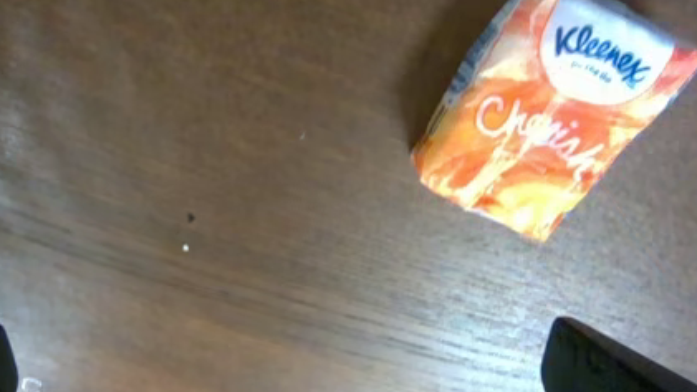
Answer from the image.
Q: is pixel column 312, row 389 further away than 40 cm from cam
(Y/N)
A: N
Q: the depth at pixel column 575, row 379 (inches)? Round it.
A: ~4 in
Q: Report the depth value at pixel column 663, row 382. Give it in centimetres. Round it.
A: ~8 cm
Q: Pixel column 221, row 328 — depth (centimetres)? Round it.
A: ~25 cm
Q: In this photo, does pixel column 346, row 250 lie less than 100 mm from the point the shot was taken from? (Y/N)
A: N
